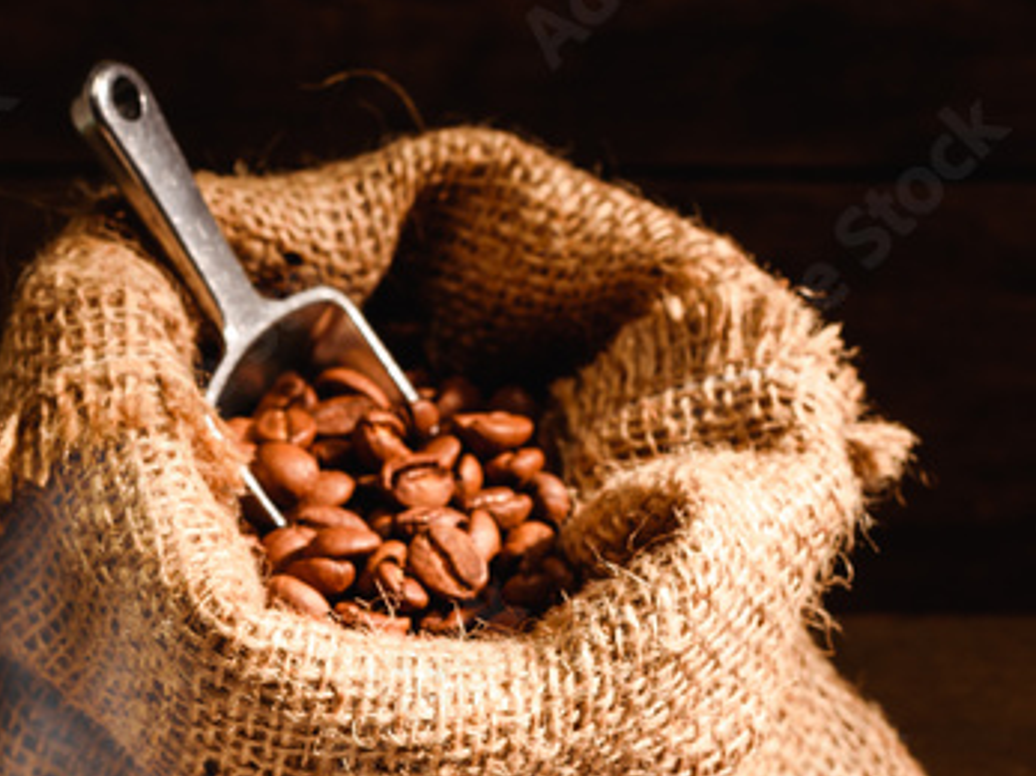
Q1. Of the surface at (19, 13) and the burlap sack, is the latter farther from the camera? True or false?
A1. false

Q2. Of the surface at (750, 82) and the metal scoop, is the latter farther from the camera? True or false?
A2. false

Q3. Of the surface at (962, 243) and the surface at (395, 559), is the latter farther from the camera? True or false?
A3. false

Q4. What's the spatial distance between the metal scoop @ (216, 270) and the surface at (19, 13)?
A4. The distance from the metal scoop @ (216, 270) to the surface at (19, 13) is 0.210 metres.

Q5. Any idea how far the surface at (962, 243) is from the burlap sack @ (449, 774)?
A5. The estimated distance from the burlap sack @ (449, 774) to the surface at (962, 243) is 0.347 metres.

